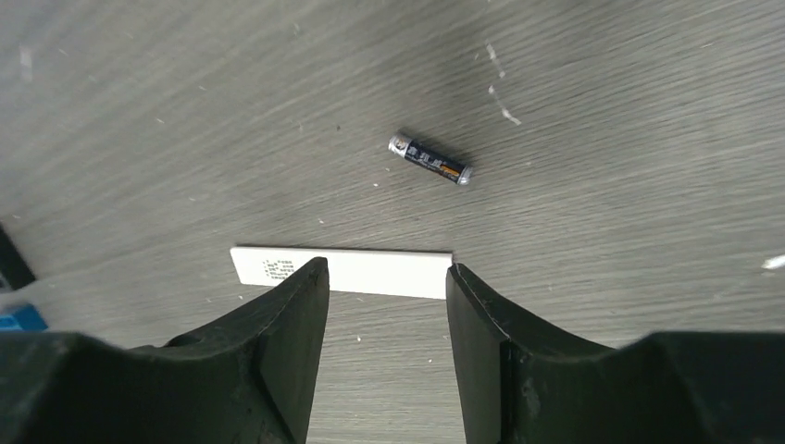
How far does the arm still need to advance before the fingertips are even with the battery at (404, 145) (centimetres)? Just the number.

7.0

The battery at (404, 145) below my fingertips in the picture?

no

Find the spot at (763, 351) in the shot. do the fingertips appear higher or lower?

higher

